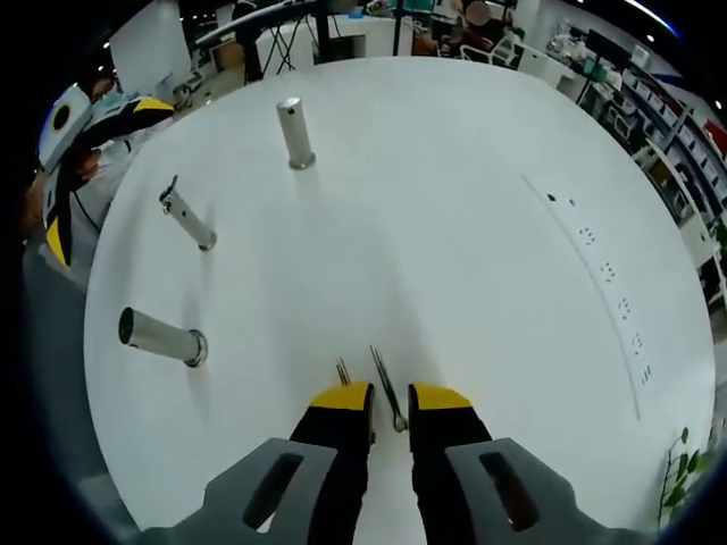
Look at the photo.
Between the spot at pixel (489,385) and the spot at pixel (264,249), the one more in the foreground is the spot at pixel (489,385).
The spot at pixel (418,119) sits 238 mm from the camera.
Measured in 3D, the distance from the spot at pixel (489,385) to the spot at pixel (543,430) is 62 mm.
Relative to the camera, the spot at pixel (543,430) sits at a depth of 111 mm.
Comparing the spot at pixel (283,418) with the spot at pixel (481,250), the object at greater depth is the spot at pixel (481,250).
The spot at pixel (210,426) appears at a camera distance of 108 mm.
